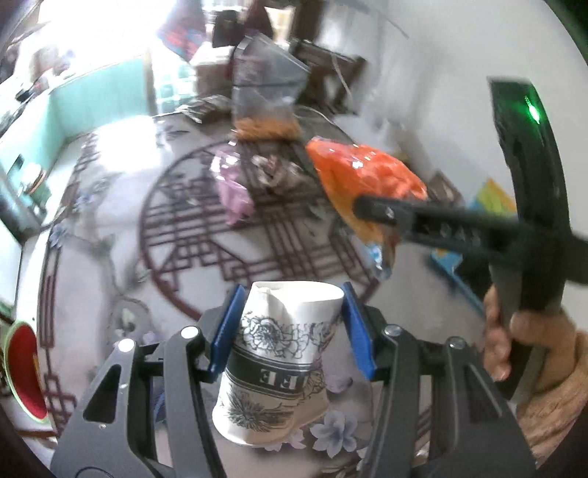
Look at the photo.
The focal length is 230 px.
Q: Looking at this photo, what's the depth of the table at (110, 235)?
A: ~275 millimetres.
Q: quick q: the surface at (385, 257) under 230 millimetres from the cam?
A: Yes.
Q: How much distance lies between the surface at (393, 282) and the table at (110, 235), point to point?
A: ~459 millimetres.
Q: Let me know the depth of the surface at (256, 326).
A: ~89 millimetres.
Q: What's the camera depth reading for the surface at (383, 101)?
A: ~554 millimetres.
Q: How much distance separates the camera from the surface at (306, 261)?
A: ~322 millimetres.
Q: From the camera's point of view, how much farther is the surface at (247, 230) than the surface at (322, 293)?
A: ~227 millimetres.
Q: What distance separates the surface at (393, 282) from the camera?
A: ~326 millimetres.
